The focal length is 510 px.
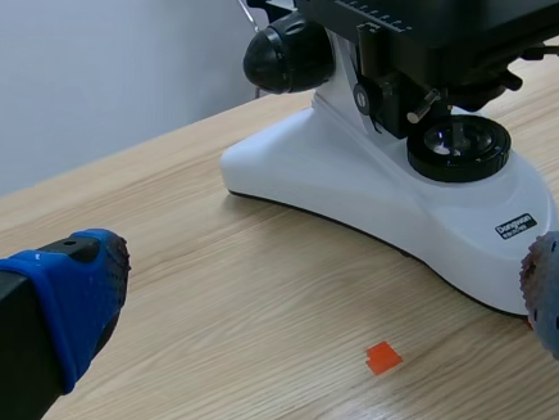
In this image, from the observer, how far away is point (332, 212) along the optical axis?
39.6 cm

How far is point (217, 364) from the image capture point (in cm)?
33.2

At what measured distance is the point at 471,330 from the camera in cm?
31.3

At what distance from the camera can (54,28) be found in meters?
1.33

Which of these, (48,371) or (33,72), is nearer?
(48,371)

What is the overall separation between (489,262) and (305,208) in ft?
0.53

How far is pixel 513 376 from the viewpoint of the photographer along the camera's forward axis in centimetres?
28.3

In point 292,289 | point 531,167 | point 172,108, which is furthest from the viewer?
point 172,108

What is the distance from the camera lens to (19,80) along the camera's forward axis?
132.2 cm

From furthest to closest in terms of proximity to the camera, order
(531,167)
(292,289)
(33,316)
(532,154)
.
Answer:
(532,154) → (292,289) → (531,167) → (33,316)

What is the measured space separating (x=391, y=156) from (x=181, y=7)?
4.295 ft

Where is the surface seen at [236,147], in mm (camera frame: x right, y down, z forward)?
(-38, -55, 453)

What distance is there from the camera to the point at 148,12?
1438 millimetres

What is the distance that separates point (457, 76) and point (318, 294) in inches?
7.53

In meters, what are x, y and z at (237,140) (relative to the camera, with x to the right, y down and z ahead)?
(-0.045, -0.074, 0.557)

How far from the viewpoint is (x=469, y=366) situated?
294 mm

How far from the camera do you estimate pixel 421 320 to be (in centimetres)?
32.7

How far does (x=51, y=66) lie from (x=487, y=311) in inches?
52.51

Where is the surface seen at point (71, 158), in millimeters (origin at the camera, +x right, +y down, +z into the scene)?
(-588, -143, 1448)

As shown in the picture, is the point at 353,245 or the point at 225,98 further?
the point at 225,98

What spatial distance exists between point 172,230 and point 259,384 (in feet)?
0.62

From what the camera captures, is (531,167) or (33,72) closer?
(531,167)

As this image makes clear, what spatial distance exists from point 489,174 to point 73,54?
1.31 m
